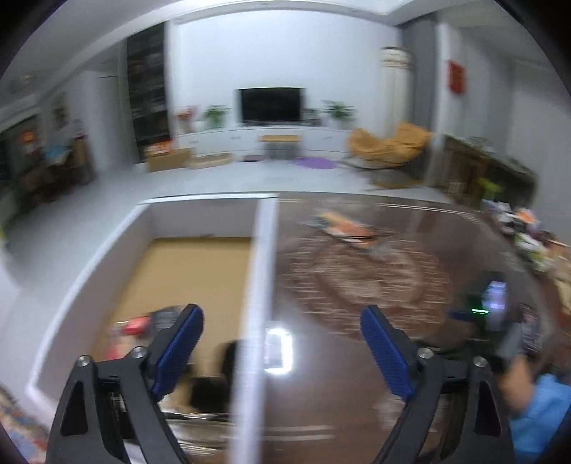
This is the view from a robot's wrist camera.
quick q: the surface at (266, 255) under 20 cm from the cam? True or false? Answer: false
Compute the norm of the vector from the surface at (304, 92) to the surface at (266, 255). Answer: ~282.2 cm
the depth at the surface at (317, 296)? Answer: ~37.0 cm
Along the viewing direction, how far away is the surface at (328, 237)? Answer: ~50.0 cm
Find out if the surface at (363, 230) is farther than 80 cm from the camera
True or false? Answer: false
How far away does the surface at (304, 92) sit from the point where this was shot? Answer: ~230.8 cm
